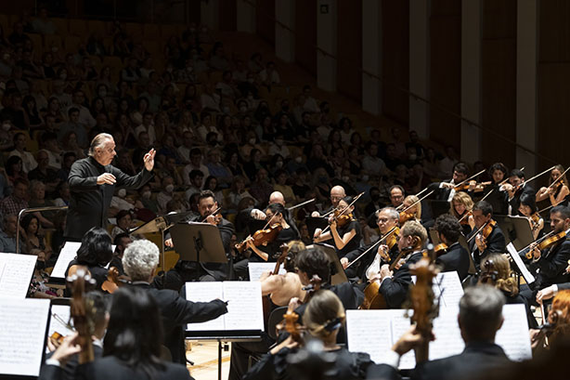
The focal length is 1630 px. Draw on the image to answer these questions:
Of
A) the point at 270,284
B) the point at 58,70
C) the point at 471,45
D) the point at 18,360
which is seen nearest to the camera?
the point at 18,360

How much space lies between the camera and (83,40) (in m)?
25.1

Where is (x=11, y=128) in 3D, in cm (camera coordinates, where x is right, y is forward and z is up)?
(-332, 1979, 74)

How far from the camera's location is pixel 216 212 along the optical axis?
1402cm

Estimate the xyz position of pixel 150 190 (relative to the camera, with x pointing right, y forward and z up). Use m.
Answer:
(-1.63, 19.79, -0.01)

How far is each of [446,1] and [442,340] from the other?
67.5ft

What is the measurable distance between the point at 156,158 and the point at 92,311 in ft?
50.2

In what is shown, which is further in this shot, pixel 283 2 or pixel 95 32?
pixel 283 2

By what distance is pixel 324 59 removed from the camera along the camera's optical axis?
98.5 ft

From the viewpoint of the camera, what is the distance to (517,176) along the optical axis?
1825cm

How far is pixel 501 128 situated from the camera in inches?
1040

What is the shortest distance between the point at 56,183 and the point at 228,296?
29.1 ft

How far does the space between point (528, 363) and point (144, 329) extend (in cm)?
248

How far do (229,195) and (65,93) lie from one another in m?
2.93

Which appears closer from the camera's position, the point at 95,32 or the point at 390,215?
the point at 390,215

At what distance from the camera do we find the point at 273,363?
21.5 ft

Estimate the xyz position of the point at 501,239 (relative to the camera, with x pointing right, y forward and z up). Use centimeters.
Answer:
(176, 1323, -40)

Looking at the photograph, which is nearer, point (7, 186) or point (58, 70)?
point (7, 186)

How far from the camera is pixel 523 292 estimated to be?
38.1 feet

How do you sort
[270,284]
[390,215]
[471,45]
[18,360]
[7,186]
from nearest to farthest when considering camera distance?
[18,360] → [270,284] → [390,215] → [7,186] → [471,45]

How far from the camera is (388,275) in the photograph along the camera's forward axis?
35.5 feet

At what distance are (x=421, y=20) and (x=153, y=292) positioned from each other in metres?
20.1

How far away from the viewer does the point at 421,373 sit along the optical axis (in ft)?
18.8
